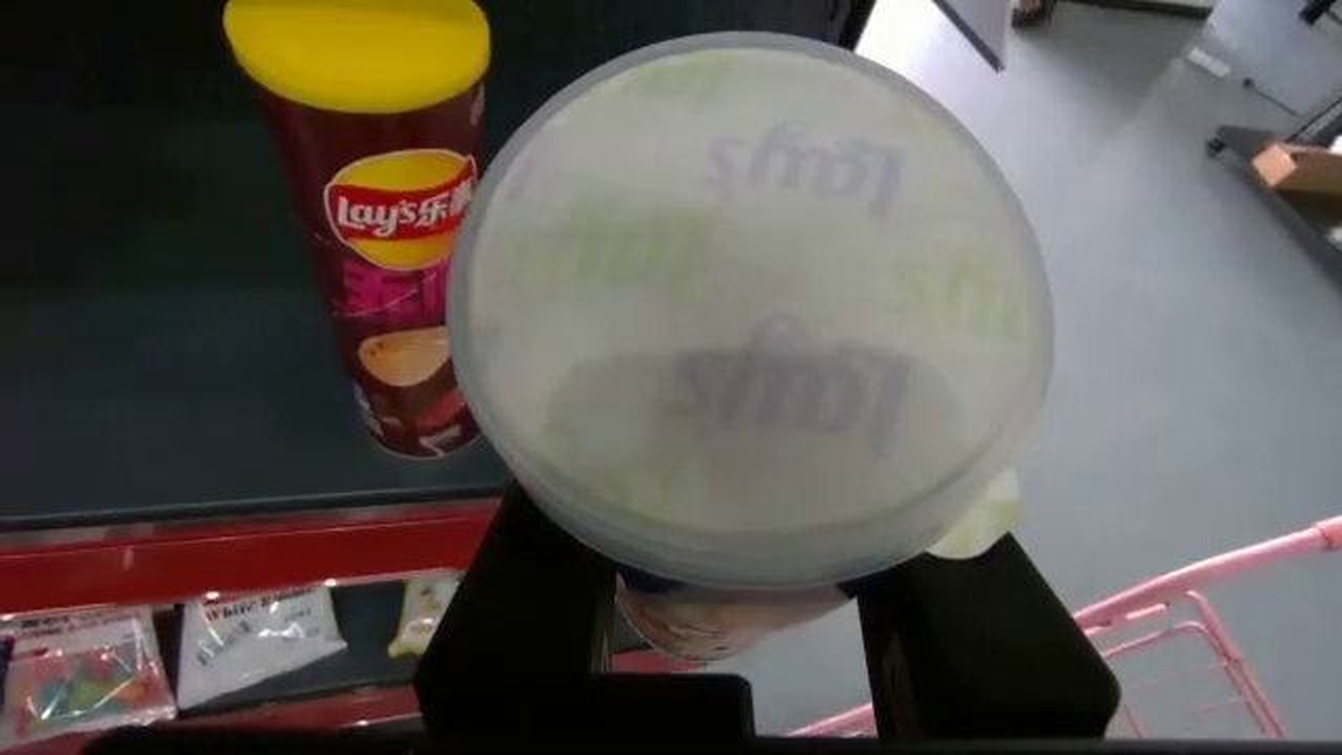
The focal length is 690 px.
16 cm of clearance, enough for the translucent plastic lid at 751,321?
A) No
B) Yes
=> B
